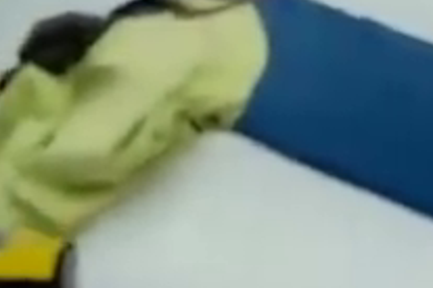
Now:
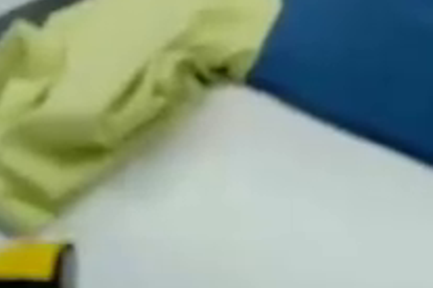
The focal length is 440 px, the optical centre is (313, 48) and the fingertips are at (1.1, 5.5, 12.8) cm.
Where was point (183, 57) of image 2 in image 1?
[179, 106]
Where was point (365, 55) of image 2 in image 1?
[341, 106]
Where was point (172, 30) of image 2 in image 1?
[170, 80]
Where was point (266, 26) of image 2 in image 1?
[254, 79]
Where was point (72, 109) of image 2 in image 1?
[78, 148]
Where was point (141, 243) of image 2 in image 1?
[142, 273]
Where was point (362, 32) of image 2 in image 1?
[340, 85]
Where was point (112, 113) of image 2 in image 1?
[116, 154]
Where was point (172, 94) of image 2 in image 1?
[170, 139]
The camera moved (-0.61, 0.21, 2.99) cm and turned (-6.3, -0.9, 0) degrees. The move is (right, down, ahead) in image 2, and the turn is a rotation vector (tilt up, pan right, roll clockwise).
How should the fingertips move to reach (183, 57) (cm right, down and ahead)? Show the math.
Match in image 1: (179, 106)
Lens distortion: small
Corrected for the turn = (179, 106) rotated by (6.3, 0.9, 0) degrees = (188, 57)
Shift in x = 188 - 183 = 5 px, too small to triangulate
Estimated depth ≈ 24.8 cm
Right of the camera ≈ -7.6 cm
Down from the camera ≈ 0.5 cm
Offset = (right, down, depth) - fingertips = (-7.6, 0.5, 24.8) - (1.1, 5.5, 12.8) = (-8.7, -5.0, 12.0) cm
Between the fingers? no
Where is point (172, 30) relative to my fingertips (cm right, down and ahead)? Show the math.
Match in image 1: (170, 80)
Lens distortion: small
Corrected for the turn = (170, 80) rotated by (6.3, 0.9, 0) degrees = (178, 32)
Shift in x = 178 - 172 = 6 px, too small to triangulate
Estimated depth ≈ 25.5 cm
Right of the camera ≈ -8.5 cm
Down from the camera ≈ -1.1 cm
Offset = (right, down, depth) - fingertips = (-8.5, -1.1, 25.5) - (1.1, 5.5, 12.8) = (-9.6, -6.6, 12.7) cm
Between the fingers? no
